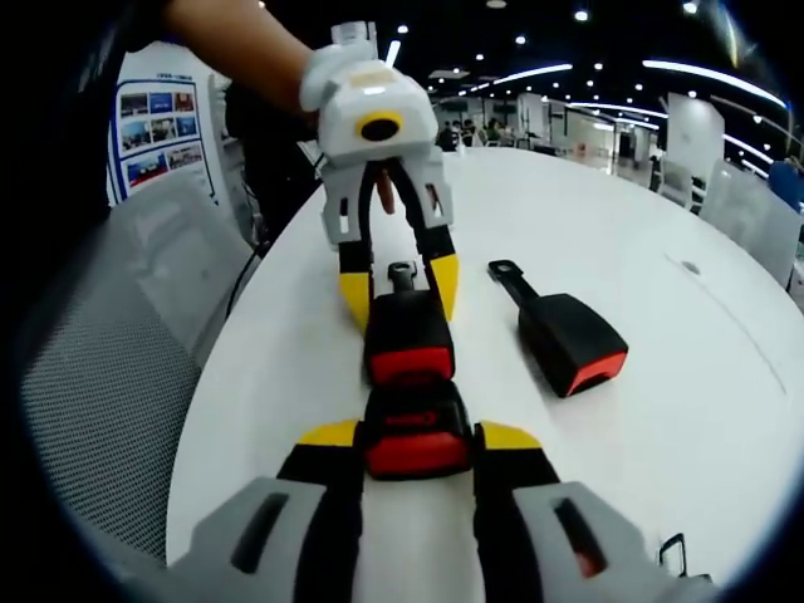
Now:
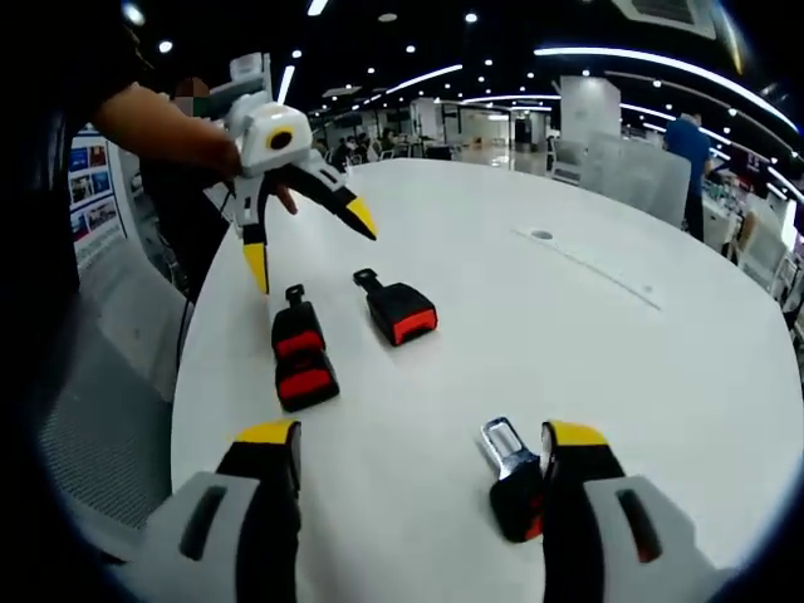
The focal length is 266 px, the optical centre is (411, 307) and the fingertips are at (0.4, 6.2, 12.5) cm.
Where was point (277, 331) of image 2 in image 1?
[374, 332]
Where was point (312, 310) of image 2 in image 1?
[433, 308]
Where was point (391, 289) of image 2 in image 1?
[561, 306]
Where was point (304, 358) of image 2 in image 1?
[423, 407]
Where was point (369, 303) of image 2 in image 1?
[524, 318]
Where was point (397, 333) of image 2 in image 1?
[576, 381]
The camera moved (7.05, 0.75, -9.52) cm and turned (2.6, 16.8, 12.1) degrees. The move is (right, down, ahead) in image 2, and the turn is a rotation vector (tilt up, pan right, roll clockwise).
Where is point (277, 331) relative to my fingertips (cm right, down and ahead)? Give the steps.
In image 1: (374, 332)
Lens distortion: small
Without the rotation = (374, 332) rotated by (-2.6, -16.8, -12.1) degrees = (297, 364)
Shift in y = 364 − 331 = 33 px
Pixels from centre = 364 − 307 = 57 px
Depth = (focal length × move down − pixels from centre × move ahead) / shift = (266 × 0.75 − 57 × (-9.52)) / 33 = (199.5 − (-542.64)) / 33 = 742.14 / 33 = 22.5 cm
Right of the camera ≈ -12.5 cm
Down from the camera ≈ 2.2 cm
Offset = (right, down, depth) − fingertips = (-12.5, 2.2, 22.5) − (0.4, 6.2, 12.5) = (-12.9, -4.0, 10.0) cm
Would the fingertips close on that exact spot? no
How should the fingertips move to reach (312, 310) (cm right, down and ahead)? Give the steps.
In image 1: (433, 308)
Lens distortion: too large to triangulate
Depth by eye ≈ 26.1 cm
Right of the camera ≈ -10.2 cm
Down from the camera ≈ 0.3 cm
Offset = (right, down, depth) − fingertips = (-10.2, 0.3, 26.1) − (0.4, 6.2, 12.5) = (-10.6, -5.9, 13.6) cm
Would the fingertips close on that exact spot? no
